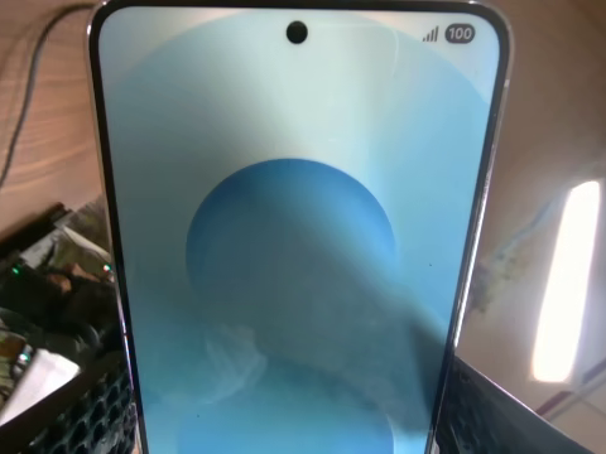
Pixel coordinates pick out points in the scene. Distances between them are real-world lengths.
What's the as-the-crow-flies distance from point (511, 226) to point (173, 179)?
108.6 cm.
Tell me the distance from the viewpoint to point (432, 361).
8.7 cm.
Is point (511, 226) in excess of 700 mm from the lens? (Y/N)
Y.
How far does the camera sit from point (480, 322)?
241.9 cm.
